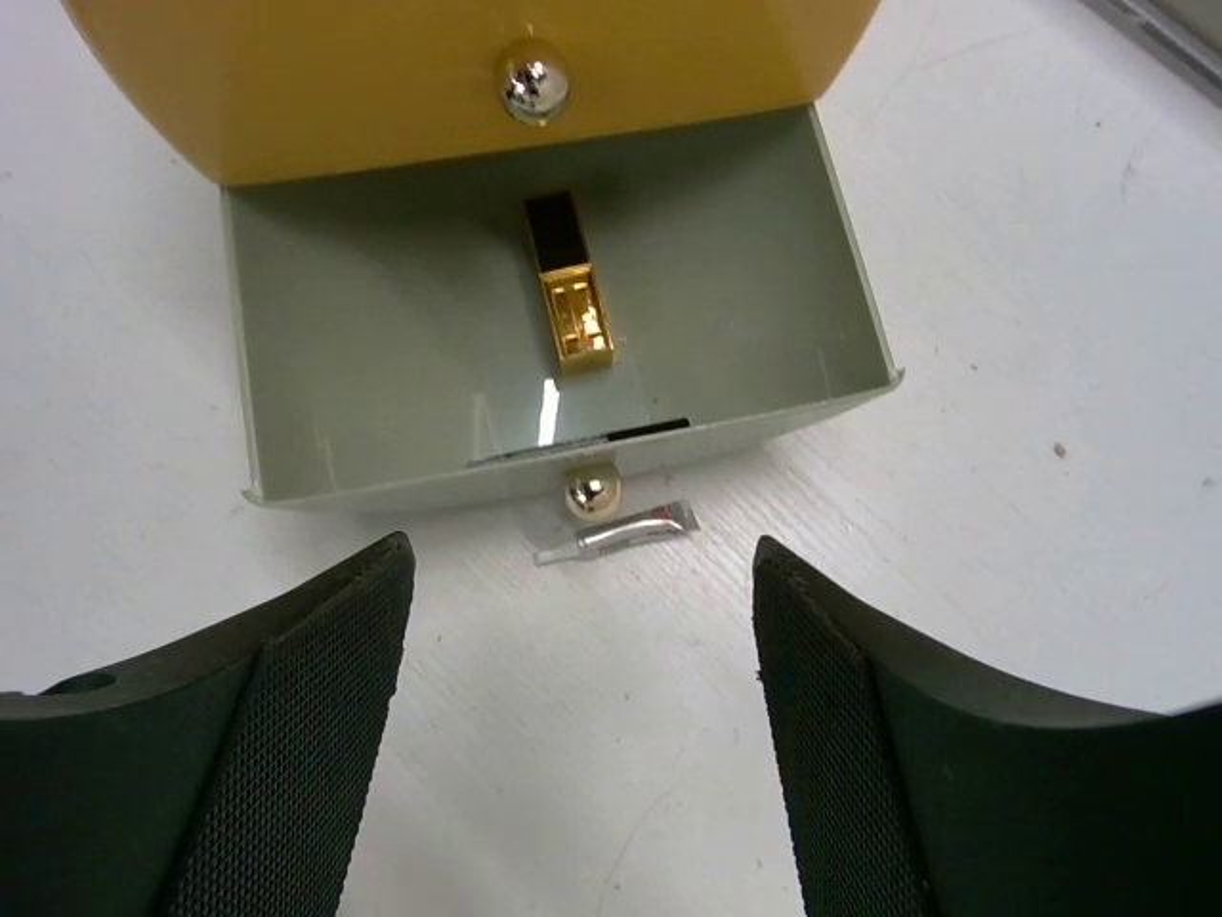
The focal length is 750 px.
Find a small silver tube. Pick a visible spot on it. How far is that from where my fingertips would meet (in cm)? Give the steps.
Where the fingertips would meet: pixel (579, 553), depth ≈ 14.9 cm
Small silver tube: pixel (673, 520), depth ≈ 32.2 cm
Forward = object depth - fingertip depth = 32.2 - 14.9 = 17.3 cm
Right of the fingertips ≈ 3.3 cm
Down from the fingertips ≈ 0.5 cm
Distance = sqrt(forward^2 + right^2 + down^2) = sqrt(17.3^2 + 3.3^2 + 0.5^2) = 17.6 cm
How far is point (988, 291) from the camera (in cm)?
36.5
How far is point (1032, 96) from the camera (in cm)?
39.0
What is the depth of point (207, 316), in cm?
33.7
